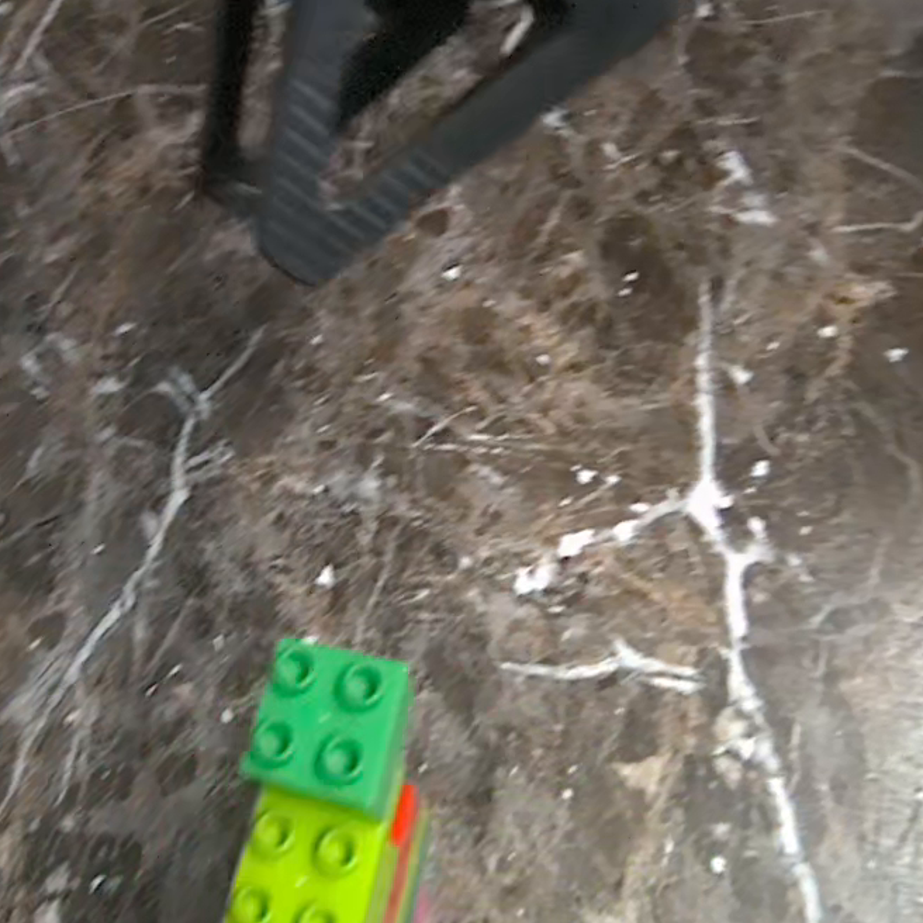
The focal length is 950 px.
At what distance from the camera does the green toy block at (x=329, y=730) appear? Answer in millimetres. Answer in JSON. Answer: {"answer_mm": 210}
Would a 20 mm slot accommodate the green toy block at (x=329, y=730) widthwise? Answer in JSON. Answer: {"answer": false}
